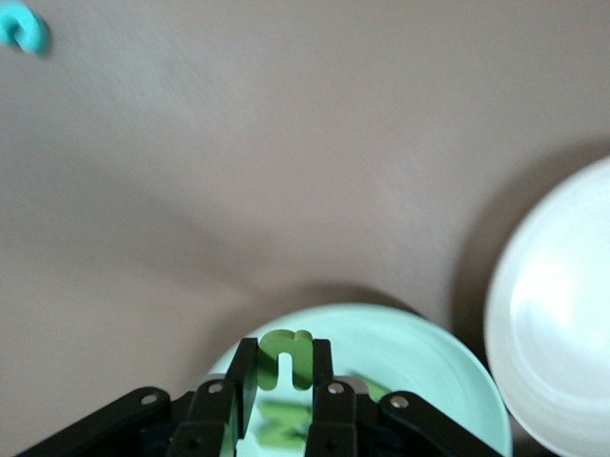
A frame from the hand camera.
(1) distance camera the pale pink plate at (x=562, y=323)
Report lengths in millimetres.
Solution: 236
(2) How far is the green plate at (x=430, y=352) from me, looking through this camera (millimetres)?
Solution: 227
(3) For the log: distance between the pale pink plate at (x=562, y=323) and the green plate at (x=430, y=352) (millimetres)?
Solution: 90
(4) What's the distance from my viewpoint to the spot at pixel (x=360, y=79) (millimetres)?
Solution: 212
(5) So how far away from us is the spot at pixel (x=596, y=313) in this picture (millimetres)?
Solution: 235
